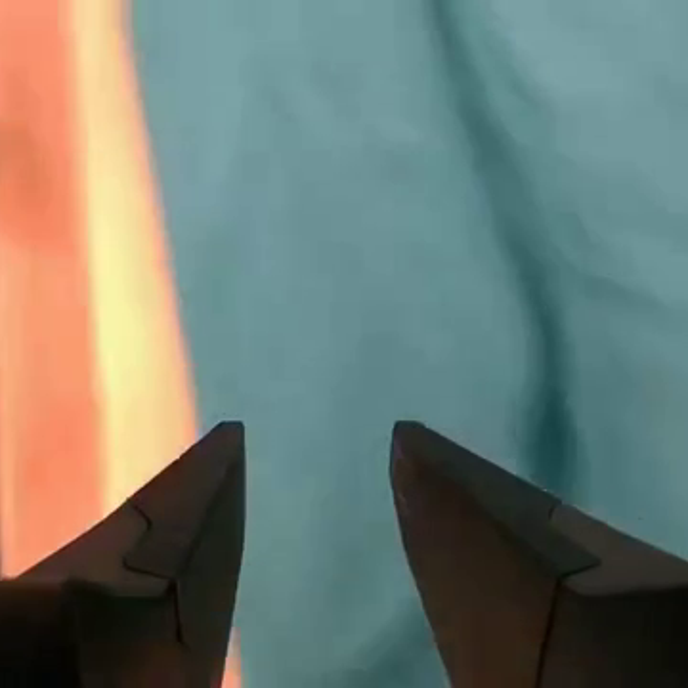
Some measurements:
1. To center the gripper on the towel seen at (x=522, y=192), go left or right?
Right
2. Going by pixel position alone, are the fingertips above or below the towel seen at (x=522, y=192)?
Below
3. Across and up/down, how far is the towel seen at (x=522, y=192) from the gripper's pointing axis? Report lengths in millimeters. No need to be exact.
Right 57 mm, up 37 mm
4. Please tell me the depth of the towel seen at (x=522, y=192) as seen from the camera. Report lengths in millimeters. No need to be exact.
About 162 mm
